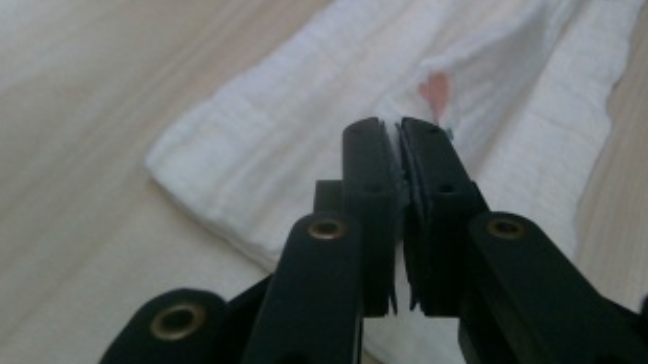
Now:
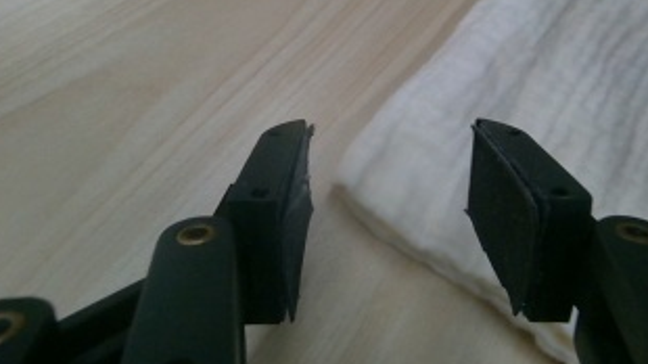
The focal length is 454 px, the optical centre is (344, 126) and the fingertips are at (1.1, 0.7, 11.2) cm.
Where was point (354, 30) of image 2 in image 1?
[265, 27]
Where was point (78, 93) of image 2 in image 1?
[18, 96]
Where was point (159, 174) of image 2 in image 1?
[89, 157]
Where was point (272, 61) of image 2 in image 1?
[192, 58]
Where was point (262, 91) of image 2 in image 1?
[182, 83]
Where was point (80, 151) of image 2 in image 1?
[19, 143]
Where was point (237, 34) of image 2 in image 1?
[161, 38]
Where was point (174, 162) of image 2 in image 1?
[103, 146]
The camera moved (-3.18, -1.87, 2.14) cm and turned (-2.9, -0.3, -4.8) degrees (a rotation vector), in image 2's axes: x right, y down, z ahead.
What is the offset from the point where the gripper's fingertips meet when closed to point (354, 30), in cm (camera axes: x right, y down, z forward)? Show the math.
Same point in image 1: (265, 27)
Lens distortion: small
Corrected for the turn = (265, 27) rotated by (2.9, 0.3, 4.8) degrees = (276, -4)
Disparity in x = 276 - 354 = -78 px
Pixels from centre = 276 - 344 = -68 px
Depth = (focal length · move right - pixels from centre · move ahead) / disparity = (454 · (-3.18) - (-68) · 2.14) / (-78) = (-1443.72 - (-145.52)) / (-78) = -1298.2 / (-78) = 16.6 cm
Right of the camera = (x - centre x) · depth / focal length = (354 - 344) · 16.6 / 454 = 0.4 cm
Down from the camera = (y - centre y) · depth / focal length = (30 - 126) · 16.6 / 454 = -3.5 cm
From the fingertips = (right, down, depth) - fingertips = (0.4, -3.5, 16.6) - (1.1, 0.7, 11.2) = (-0.7, -4.2, 5.4) cm
If I closed now, would that point be between the fingertips? no
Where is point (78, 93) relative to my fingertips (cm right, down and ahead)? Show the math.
Same point in image 1: (18, 96)
Lens distortion: small
Corrected for the turn = (18, 96) rotated by (2.9, 0.3, 4.8) degrees = (24, 46)
Disparity in x = 24 - 78 = -54 px
Pixels from centre = 24 - 344 = -320 px
Depth = (focal length · move right - pixels from centre · move ahead) / disparity = (454 · (-3.18) - (-320) · 2.14) / (-54) = (-1443.72 - (-684.8)) / (-54) = -758.92 / (-54) = 14.1 cm
Right of the camera = (x - centre x) · depth / focal length = (78 - 344) · 14.1 / 454 = -8.3 cm
Down from the camera = (y - centre y) · depth / focal length = (93 - 126) · 14.1 / 454 = -1.0 cm
From the fingertips = (right, down, depth) - fingertips = (-8.3, -1.0, 14.1) - (1.1, 0.7, 11.2) = (-9.4, -1.7, 2.9) cm
If I closed now, would that point be between the fingertips? no
